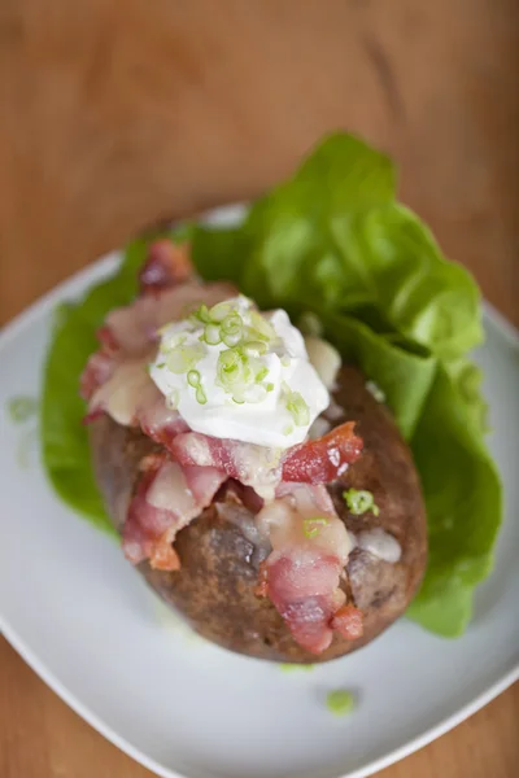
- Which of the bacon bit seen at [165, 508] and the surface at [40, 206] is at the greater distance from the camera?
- The surface at [40, 206] is more distant.
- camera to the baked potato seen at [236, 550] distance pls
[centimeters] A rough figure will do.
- 32cm or so.
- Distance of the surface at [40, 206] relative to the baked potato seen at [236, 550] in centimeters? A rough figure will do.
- Looks like 17cm.
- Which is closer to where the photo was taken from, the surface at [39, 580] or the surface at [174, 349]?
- The surface at [174, 349] is in front.
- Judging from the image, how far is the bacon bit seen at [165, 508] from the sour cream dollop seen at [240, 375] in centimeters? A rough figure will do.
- Roughly 4cm in a straight line.
